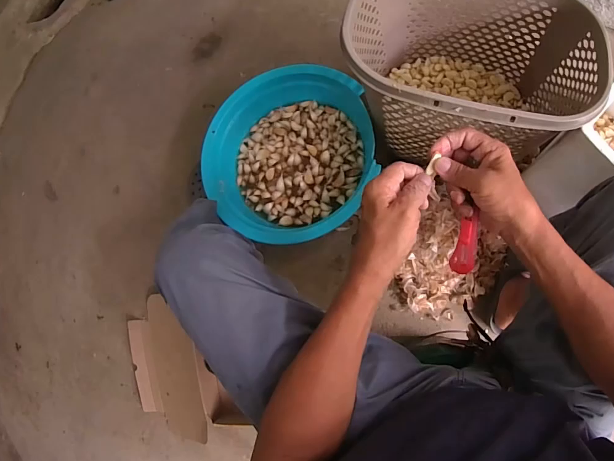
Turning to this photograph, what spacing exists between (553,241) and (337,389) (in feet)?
0.921

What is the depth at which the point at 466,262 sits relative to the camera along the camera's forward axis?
0.448 m

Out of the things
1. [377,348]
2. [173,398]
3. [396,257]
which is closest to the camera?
[396,257]

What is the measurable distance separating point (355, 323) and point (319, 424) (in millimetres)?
113

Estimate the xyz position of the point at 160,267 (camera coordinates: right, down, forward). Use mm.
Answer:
(-190, 46, 453)

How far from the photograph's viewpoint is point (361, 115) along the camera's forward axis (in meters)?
0.801

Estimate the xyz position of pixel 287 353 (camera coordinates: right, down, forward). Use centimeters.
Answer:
(-2.7, 14.2, 42.6)

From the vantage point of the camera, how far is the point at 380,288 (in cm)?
38.7

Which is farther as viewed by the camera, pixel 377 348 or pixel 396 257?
pixel 377 348

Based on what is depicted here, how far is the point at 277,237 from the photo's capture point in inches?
29.61

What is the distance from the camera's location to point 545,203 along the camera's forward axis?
700 millimetres

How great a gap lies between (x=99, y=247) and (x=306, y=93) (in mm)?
820

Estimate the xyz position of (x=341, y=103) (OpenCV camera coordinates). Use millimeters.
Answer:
(71, -293, 839)

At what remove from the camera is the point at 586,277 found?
0.317 m

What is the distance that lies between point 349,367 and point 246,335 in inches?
4.78

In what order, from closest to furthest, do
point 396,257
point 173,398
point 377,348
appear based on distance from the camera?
point 396,257 < point 377,348 < point 173,398

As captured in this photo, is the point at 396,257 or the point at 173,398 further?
the point at 173,398

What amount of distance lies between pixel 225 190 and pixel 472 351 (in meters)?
0.597

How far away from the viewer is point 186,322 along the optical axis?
0.434 m

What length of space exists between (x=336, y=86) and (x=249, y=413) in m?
0.664

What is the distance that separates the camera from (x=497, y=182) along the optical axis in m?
0.352

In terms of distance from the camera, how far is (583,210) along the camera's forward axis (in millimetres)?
419
